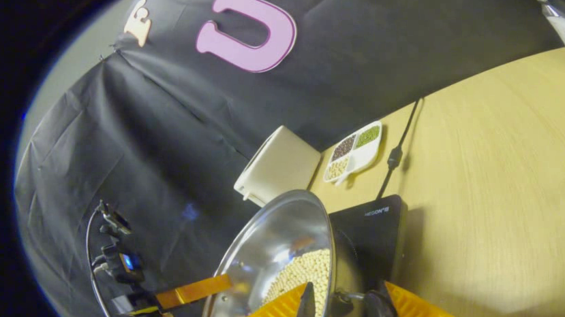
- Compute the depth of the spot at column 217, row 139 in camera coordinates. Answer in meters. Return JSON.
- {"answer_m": 0.871}
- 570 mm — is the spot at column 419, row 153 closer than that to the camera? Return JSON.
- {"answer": true}
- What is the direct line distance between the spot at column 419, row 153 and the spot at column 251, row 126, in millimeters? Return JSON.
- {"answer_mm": 578}
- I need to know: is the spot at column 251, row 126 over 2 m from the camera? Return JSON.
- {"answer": false}
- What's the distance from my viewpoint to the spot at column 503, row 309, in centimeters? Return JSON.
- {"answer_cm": 6.0}
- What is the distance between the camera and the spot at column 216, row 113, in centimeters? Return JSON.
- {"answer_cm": 79.3}
